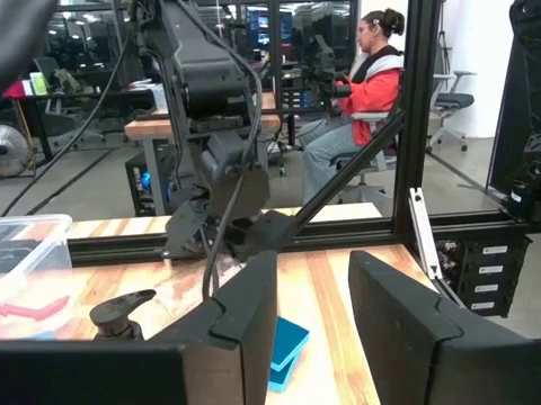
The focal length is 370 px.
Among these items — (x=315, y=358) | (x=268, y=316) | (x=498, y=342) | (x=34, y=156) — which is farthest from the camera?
(x=34, y=156)

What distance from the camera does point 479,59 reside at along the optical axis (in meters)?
3.62

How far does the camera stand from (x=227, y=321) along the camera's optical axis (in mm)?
64

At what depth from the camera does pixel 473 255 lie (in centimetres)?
65.8

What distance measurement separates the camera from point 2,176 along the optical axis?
11.938ft

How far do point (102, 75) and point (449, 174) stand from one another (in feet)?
13.07

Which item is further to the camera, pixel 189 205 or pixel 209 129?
pixel 189 205

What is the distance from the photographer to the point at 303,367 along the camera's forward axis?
41.6 cm

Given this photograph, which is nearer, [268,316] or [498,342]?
[498,342]

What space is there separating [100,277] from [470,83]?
4170mm

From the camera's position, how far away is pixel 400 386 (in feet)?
0.23

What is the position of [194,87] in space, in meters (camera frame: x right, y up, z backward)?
(-0.076, 0.116, -0.370)

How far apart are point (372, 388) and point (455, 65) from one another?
4208 millimetres

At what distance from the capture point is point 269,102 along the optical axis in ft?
7.21

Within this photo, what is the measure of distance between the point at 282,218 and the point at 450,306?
0.38m

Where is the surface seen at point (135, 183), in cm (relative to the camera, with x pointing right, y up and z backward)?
(-90.6, 12.5, -249.0)

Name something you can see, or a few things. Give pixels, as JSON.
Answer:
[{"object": "seated person", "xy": [365, 89]}]

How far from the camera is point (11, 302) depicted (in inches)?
14.24
